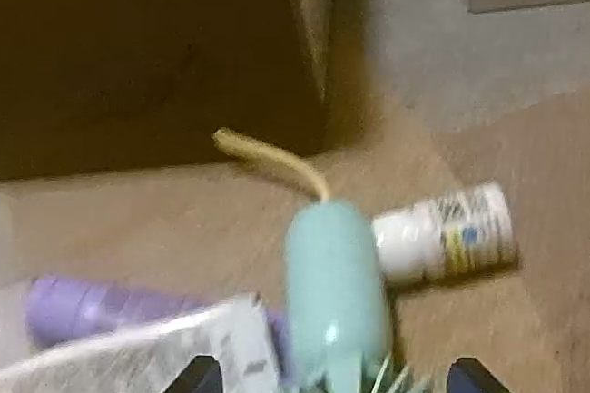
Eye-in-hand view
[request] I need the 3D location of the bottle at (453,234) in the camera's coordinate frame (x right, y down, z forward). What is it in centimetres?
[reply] [4.2, 0.8, 22.8]
